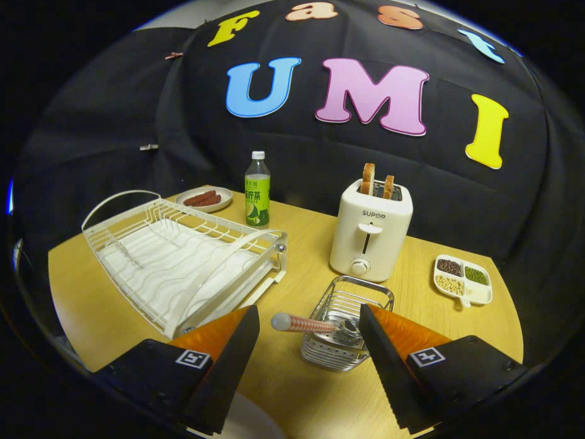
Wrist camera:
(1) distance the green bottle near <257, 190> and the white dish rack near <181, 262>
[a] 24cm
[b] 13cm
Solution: [a]
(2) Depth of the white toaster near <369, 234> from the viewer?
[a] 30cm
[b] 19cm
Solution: [a]
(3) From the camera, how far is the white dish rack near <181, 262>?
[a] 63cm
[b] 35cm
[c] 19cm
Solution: [b]
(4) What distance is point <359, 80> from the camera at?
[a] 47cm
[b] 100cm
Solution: [a]
